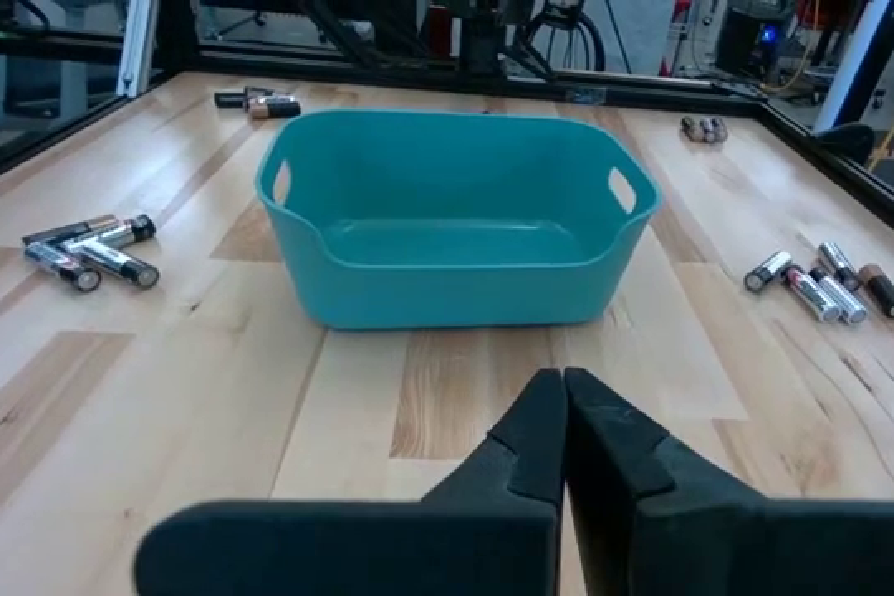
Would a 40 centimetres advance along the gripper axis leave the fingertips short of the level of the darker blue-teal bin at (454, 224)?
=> no
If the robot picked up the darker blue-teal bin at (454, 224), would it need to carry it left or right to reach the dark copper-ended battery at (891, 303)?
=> right
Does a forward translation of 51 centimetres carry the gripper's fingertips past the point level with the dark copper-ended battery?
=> yes
